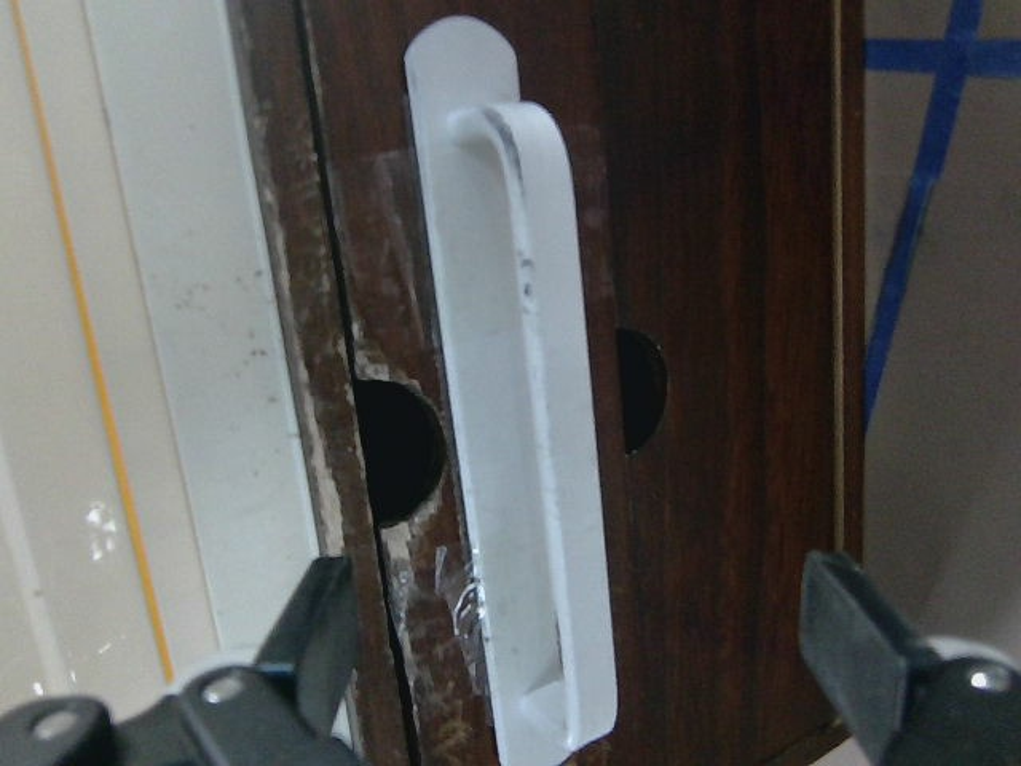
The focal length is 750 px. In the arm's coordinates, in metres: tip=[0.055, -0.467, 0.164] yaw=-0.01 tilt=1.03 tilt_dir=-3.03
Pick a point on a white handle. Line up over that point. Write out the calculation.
White handle: pixel (519, 506)
Going straight down, the gripper lands at: (1013, 411)
Error right in the image ~ -0.041 m
Error up in the image ~ -0.007 m
Image right, in the arm's axes = (cos(yaw), sin(yaw)) = (cos(-0.01), sin(-0.01)) = (1.000, -0.010)
Image up, in the arm's axes = (-sin(yaw), cos(yaw)) = (0.010, 1.000)
Move = error right * image right + error up * image up = -0.041 * (1.000, -0.010) + (-0.007) * (0.010, 1.000) = (-0.041, -0.007) m
Target = tip + move = (0.055, -0.467) + (-0.041, -0.007) = (0.014, -0.474) m
Distance to move = sqrt((-0.041)**2 + (-0.007)**2) = 0.042 m
Lined up before moving (within 0.02 m)? 0.042 >= 0.02, so no
